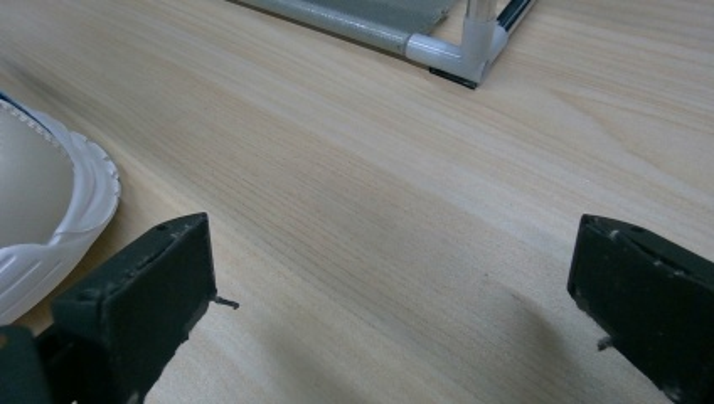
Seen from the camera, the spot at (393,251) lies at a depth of 0.121 metres.
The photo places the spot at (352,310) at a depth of 0.112 metres.
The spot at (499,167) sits 0.134 metres from the camera.
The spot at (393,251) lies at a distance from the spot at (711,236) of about 0.098 metres.
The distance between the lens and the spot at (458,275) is 0.115 metres.
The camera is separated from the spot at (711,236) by 0.112 metres.
